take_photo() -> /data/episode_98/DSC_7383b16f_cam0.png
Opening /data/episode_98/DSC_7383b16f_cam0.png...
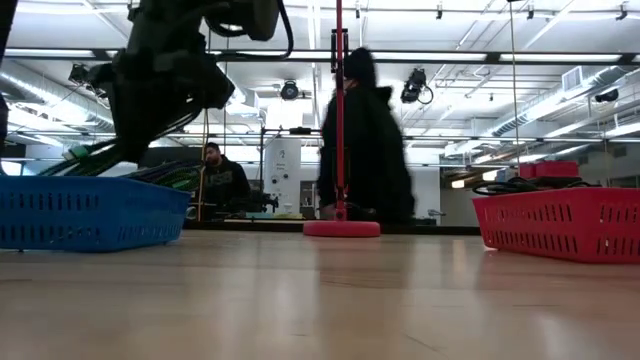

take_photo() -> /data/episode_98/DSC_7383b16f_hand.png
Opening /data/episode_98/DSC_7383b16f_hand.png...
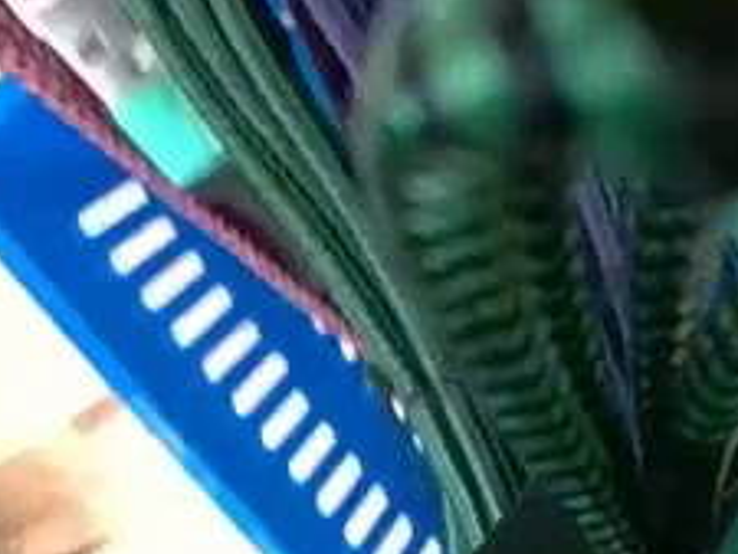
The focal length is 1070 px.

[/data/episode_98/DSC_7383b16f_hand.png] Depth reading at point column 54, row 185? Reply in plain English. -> Looks like 6.3 inches.
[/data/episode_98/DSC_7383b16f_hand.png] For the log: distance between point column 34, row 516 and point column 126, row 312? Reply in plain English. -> Straight line: 5.0 inches.
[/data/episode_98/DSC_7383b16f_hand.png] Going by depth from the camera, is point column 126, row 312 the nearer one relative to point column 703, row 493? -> Nope
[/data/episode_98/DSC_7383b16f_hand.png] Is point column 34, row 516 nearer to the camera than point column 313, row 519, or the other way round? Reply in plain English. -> Looks like point column 313, row 519.
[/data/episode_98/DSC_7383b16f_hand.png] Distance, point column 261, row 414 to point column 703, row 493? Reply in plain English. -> Roughly 3.6 inches.
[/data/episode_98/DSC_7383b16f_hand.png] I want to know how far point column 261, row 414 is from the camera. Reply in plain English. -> Roughly 6.5 inches from the viewpoint.
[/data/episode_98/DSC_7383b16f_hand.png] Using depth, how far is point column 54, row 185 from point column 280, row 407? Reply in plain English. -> It comes to 1.8 inches.
